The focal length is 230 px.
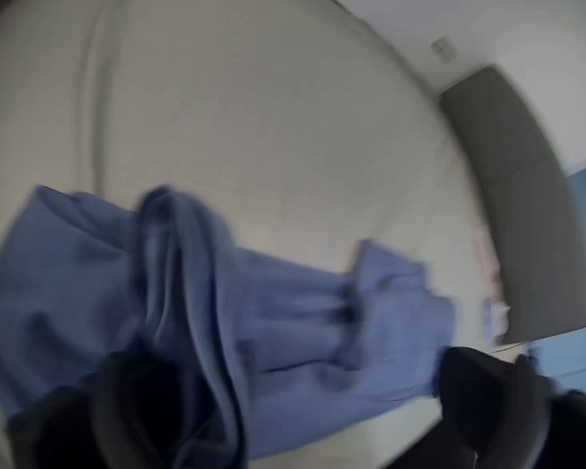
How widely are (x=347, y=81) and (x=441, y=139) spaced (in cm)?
57.6

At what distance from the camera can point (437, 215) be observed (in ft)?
1.305

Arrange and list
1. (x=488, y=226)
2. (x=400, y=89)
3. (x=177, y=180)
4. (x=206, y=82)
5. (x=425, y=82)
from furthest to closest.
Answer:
(x=425, y=82) > (x=488, y=226) > (x=400, y=89) > (x=206, y=82) > (x=177, y=180)

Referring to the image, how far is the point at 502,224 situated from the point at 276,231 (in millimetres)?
1074

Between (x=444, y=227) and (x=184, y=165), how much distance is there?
48.0cm

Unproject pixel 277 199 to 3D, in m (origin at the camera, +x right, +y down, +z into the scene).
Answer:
(-0.013, -0.029, 0.183)

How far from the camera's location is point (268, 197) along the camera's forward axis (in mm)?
179

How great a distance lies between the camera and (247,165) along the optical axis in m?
0.175

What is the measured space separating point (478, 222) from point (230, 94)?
0.967 m

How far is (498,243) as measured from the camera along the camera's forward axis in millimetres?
707

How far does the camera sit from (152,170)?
0.431 feet

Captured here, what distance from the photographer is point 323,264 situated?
19.1cm

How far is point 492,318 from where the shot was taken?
22.08 inches

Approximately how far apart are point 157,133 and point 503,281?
113.9 cm

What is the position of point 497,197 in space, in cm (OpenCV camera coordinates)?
(93.4, -18.2, 74.1)

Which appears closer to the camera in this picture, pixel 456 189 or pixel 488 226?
pixel 456 189

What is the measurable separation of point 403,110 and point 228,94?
1.587ft

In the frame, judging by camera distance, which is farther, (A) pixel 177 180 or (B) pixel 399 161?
(B) pixel 399 161

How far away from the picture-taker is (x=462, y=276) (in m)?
0.427

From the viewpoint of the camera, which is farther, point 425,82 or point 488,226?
point 425,82

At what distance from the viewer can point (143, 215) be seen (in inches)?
4.22

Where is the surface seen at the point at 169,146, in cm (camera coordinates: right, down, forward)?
(-9.0, -6.3, 14.2)

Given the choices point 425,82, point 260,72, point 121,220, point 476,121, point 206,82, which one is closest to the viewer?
point 121,220
